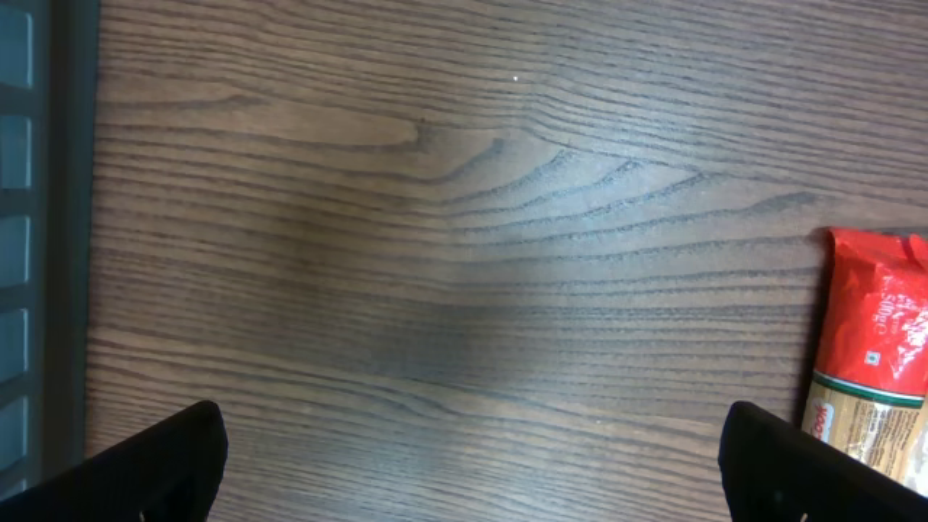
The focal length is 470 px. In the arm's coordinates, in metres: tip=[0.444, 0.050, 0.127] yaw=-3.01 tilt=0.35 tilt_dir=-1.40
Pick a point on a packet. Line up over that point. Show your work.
Packet: pixel (864, 415)
Spot straight below the gripper: (469, 302)
Error right in the image ~ 0.173 m
Error up in the image ~ -0.042 m
Image right, in the arm's axes = (cos(yaw), sin(yaw)) = (cos(-3.01), sin(-3.01)) = (-0.991, -0.131)
Image up, in the arm's axes = (-sin(yaw), cos(yaw)) = (0.131, -0.991)
Move = error right * image right + error up * image up = 0.173 * (-0.991, -0.131) + (-0.042) * (0.131, -0.991) = (-0.177, 0.019) m
Goal = tip + move = (0.444, 0.050) + (-0.177, 0.019) = (0.267, 0.069) m
Length of the move = sqrt((-0.177)**2 + 0.019**2) = 0.178 m
Lined up to begin with (within 0.02 m)? 0.178 >= 0.02, so no
